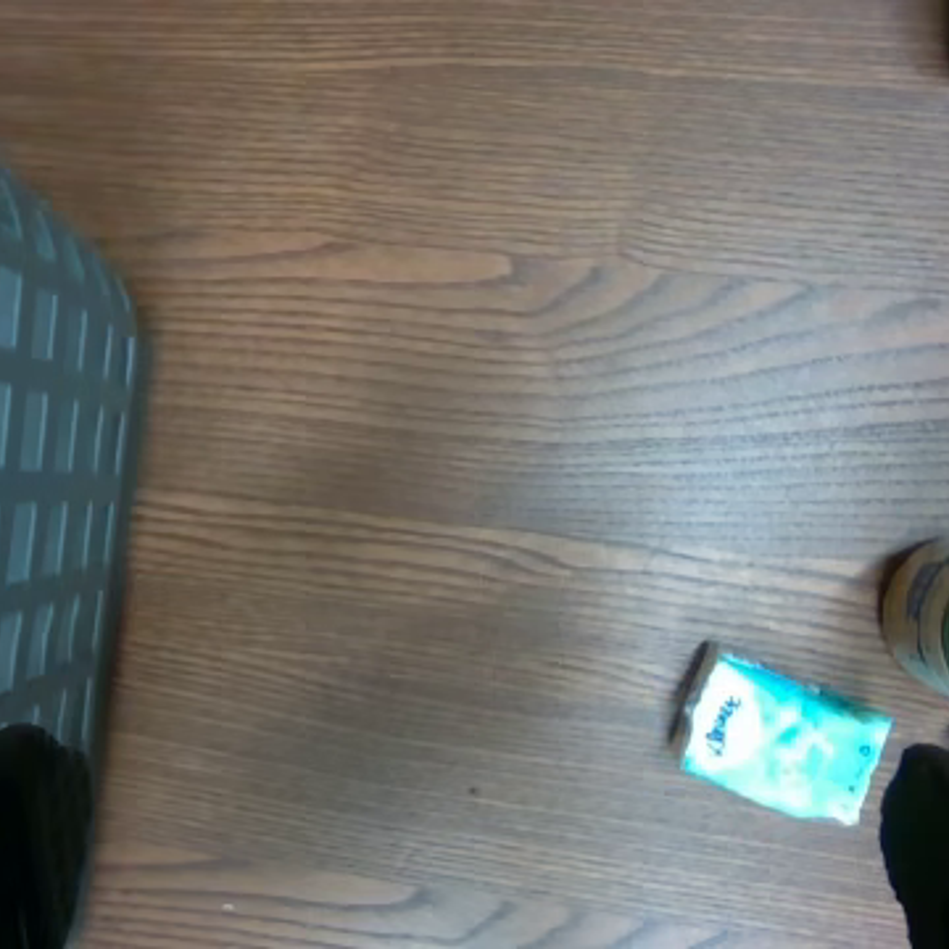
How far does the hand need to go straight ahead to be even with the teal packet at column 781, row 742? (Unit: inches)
7.5 inches
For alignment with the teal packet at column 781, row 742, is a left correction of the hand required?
No
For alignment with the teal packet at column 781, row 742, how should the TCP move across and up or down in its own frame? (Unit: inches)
Right by 4.8 inches, then down by 6.9 inches
